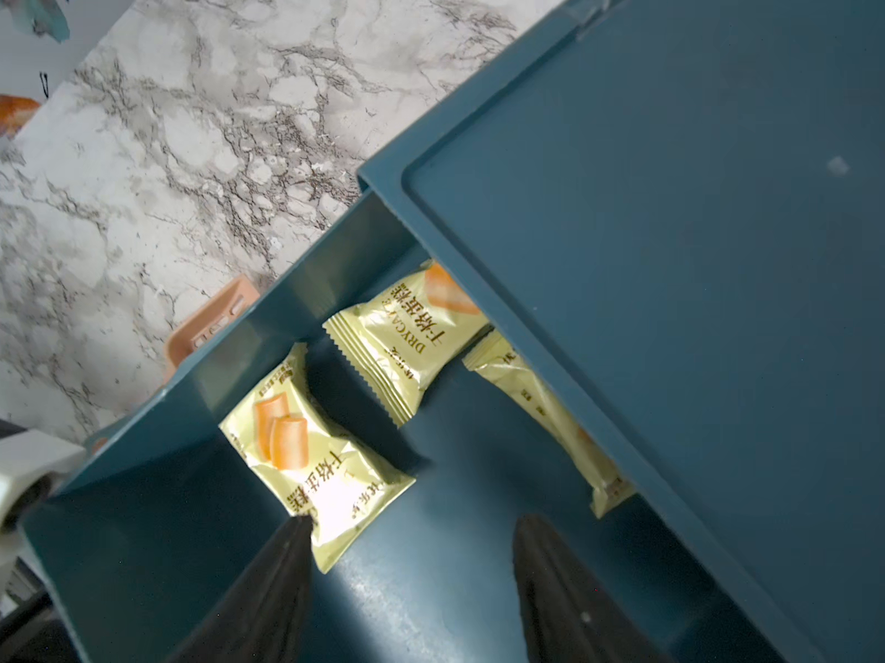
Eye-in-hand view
Distance from the claw tips to the drawer located at 474,488 is estimated at 7 centimetres.
